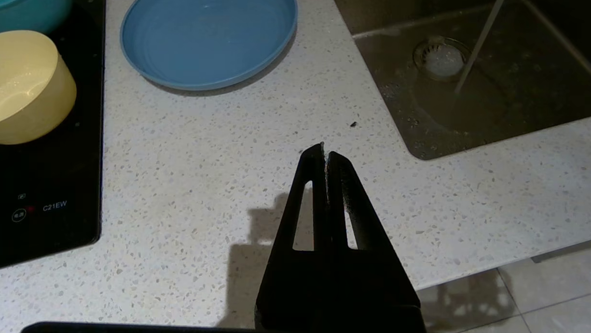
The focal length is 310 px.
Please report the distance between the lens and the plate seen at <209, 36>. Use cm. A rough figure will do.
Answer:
It's roughly 37 centimetres from the lens.
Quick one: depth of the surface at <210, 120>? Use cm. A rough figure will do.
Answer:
32 centimetres.
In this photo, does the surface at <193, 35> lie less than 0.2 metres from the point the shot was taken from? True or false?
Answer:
false
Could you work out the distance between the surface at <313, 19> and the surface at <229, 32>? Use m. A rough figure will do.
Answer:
That's roughly 0.10 metres.
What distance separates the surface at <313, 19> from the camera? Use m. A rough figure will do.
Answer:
0.39 metres, roughly.
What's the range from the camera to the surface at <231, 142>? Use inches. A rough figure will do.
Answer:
Maybe 12 inches.
